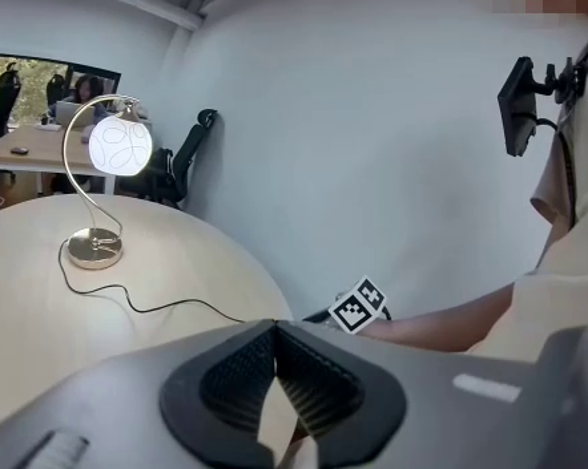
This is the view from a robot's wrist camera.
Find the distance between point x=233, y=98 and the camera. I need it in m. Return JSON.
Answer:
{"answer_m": 1.30}
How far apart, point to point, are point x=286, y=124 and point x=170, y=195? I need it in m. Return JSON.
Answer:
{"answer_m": 1.09}
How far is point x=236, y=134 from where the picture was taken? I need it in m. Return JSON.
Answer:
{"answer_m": 1.28}
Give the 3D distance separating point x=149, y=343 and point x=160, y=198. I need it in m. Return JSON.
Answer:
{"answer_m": 1.43}
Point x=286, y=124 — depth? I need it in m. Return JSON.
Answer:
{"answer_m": 1.02}
